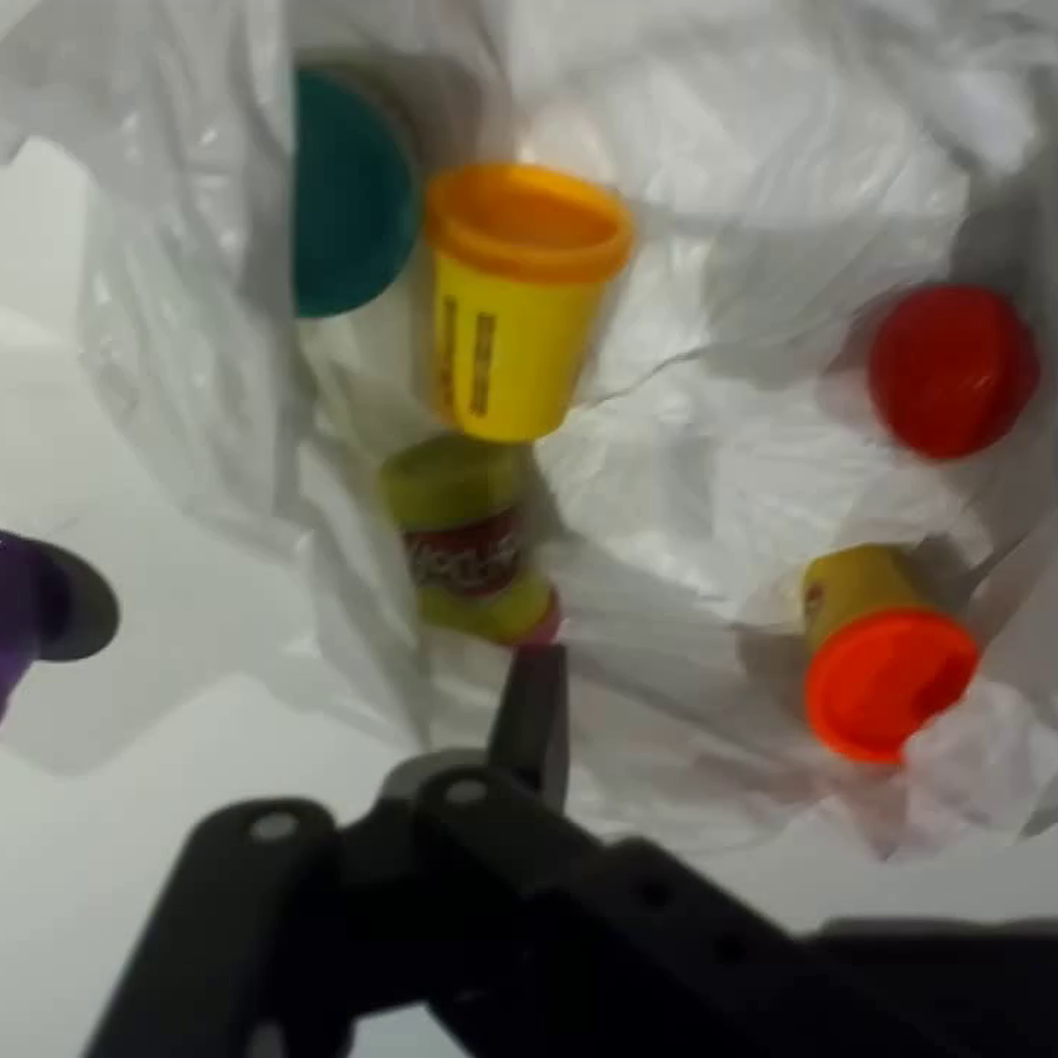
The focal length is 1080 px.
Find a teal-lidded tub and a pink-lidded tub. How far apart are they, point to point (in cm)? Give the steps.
Teal-lidded tub: pixel (347, 200), depth ≈ 22.3 cm
Pink-lidded tub: pixel (470, 544), depth ≈ 28.9 cm
Gap across the image ≈ 7.3 cm
Depth gap = 28.9 - 22.3 = 6.6 cm
Distance = √(gap across the image² + depth gap²) = √(7.3² + 6.6²) = 9.8 cm
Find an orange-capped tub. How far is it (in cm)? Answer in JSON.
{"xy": [889, 663], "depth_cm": 30.4}
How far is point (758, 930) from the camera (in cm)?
8.8
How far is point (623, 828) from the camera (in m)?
0.300
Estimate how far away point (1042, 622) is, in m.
0.263
